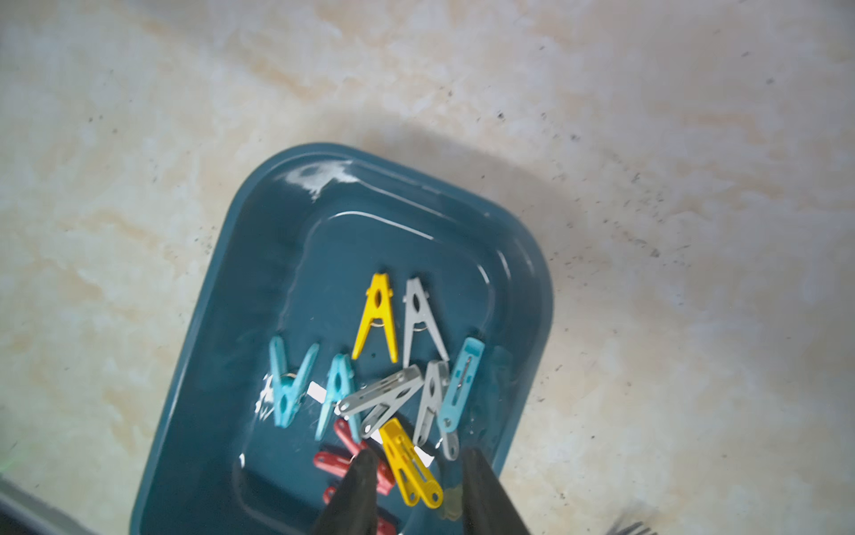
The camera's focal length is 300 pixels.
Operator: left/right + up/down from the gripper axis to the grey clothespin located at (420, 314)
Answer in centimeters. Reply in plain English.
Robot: Move the gripper 0.3 centimetres left and 2.2 centimetres down.
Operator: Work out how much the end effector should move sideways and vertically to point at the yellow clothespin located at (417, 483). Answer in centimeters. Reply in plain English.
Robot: You'd go 0.4 centimetres left and 10.9 centimetres down.
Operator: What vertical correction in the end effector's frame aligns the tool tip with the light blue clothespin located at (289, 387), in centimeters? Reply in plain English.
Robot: Move 6.3 centimetres down.
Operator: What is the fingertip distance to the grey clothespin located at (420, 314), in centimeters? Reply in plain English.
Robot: approx 10.8 centimetres
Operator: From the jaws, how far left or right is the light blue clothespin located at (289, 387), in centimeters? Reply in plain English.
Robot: From here, 9.0 centimetres left.
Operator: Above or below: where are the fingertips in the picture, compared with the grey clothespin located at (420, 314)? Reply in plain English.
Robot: The fingertips appear below the grey clothespin located at (420, 314) in the picture.
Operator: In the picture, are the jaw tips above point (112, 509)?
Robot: Yes.
